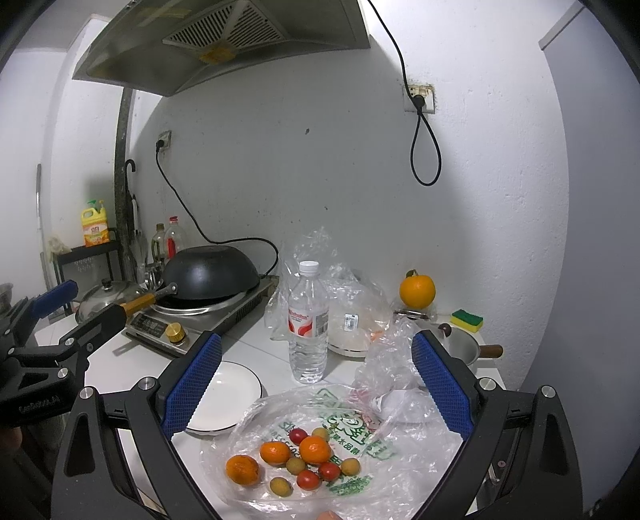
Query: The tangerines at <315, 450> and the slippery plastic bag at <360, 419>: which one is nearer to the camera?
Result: tangerines
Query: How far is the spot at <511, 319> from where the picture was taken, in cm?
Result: 59.0
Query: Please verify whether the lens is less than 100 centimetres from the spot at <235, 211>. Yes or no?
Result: Yes.
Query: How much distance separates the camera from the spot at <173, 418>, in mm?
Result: 61
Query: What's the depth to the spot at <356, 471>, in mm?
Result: 225
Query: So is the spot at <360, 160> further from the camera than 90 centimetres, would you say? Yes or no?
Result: No.
